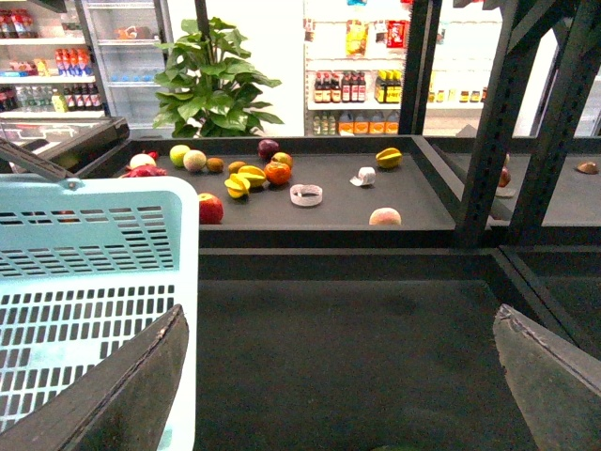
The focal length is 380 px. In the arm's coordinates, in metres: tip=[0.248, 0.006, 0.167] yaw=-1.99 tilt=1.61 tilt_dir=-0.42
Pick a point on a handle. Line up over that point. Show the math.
Handle: pixel (11, 152)
Where the gripper would land: below the image
Error right in the image: about -0.282 m
Error up in the image: about 0.262 m
Image right, in the arm's axes = (cos(yaw), sin(yaw)) = (cos(-1.99), sin(-1.99)) = (-0.407, -0.913)
Image up, in the arm's axes = (-sin(yaw), cos(yaw)) = (0.913, -0.407)
Move = error right * image right + error up * image up = -0.282 * (-0.407, -0.913) + 0.262 * (0.913, -0.407) = (0.354, 0.151) m
Goal = tip + move = (0.248, 0.006) + (0.354, 0.151) = (0.602, 0.157) m
Distance to move = sqrt(0.354^2 + 0.151^2) = 0.385 m
Lined up to begin with (within 0.02 m)? 0.385 >= 0.02, so no
